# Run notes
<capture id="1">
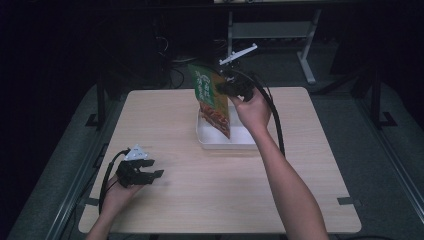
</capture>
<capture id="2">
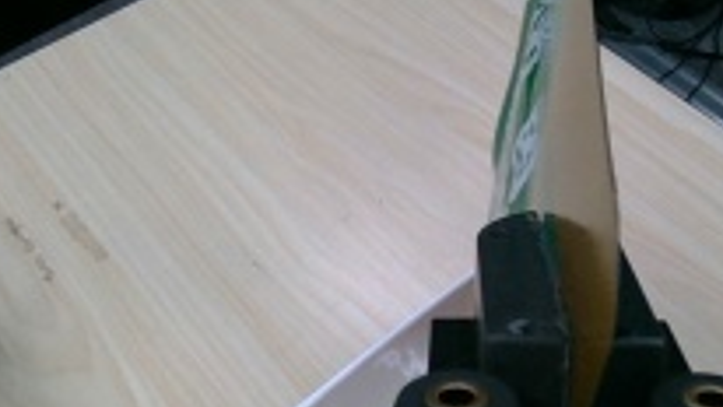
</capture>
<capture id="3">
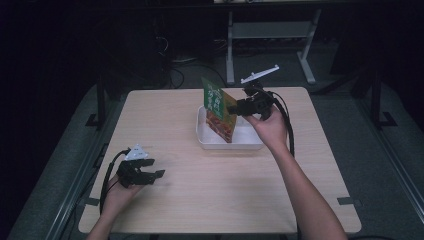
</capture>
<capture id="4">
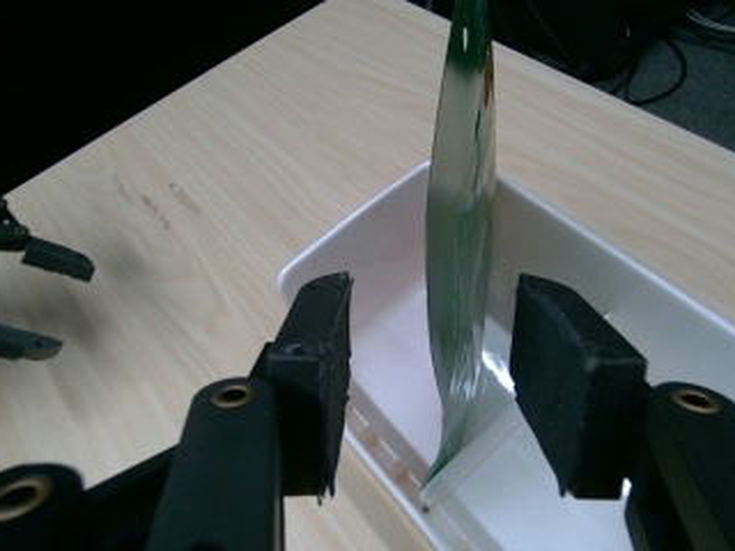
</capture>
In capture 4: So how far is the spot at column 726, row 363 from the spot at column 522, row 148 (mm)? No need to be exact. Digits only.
234

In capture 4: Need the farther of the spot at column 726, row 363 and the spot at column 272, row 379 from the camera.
spot at column 726, row 363

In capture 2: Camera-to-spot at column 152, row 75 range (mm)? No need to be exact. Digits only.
493

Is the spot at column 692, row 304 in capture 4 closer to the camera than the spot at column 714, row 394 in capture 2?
No.

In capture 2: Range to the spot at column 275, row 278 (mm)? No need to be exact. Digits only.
398

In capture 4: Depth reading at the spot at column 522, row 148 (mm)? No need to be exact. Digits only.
391

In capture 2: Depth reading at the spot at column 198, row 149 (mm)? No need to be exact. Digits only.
454

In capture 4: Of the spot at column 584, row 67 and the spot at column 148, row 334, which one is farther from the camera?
spot at column 584, row 67

